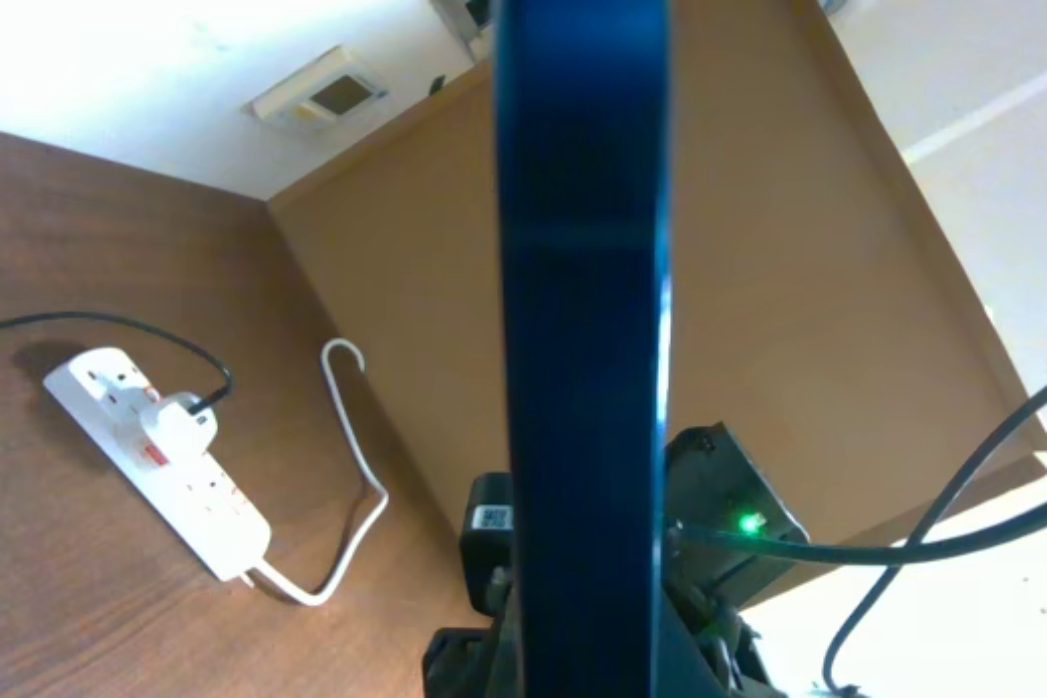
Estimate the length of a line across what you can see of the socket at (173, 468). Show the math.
True size: about 20.6 cm
Edge pixels: (75, 359), (258, 562)
Size in the image = sqrt((258 - 75)^2 + (562 - 359)^2) = 273 px
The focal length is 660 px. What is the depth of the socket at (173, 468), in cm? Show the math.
Depth = focal length * true size / size in the image = 660 * 20.6 / 273 = 49.8 cm
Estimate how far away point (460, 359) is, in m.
0.969
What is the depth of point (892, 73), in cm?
171.8
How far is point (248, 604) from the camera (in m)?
0.537
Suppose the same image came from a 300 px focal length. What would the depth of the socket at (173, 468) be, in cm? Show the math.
Depth = focal length * true size / size in the image = 300 * 20.6 / 273 = 22.6 cm
